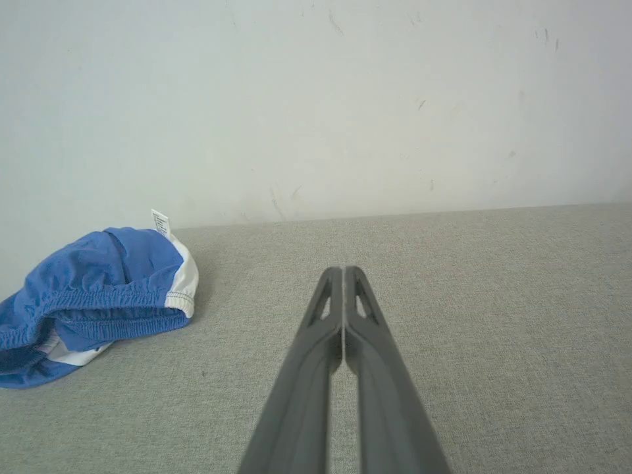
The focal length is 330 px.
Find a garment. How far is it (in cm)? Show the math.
Pixel: (109, 290)
Edges: (54, 253), (97, 355)
Size in pixels = √((97 − 54)² + (355 − 253)²) = 111 px
Physical size ≈ 9.0 cm
Depth = focal length × physical size ÷ size in pixels = 330 × 9.0 ÷ 111 = 26.8 cm
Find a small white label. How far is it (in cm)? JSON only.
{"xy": [164, 231], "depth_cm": 32.4}
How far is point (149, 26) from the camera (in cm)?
40.6
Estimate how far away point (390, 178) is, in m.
0.54
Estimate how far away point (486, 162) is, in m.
0.53
